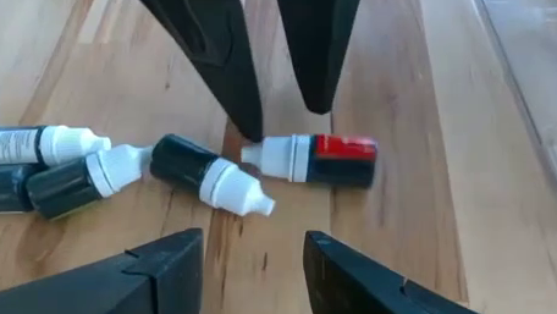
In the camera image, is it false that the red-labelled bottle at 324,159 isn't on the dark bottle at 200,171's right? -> yes
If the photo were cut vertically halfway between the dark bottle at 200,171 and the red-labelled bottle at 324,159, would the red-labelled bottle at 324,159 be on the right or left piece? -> right
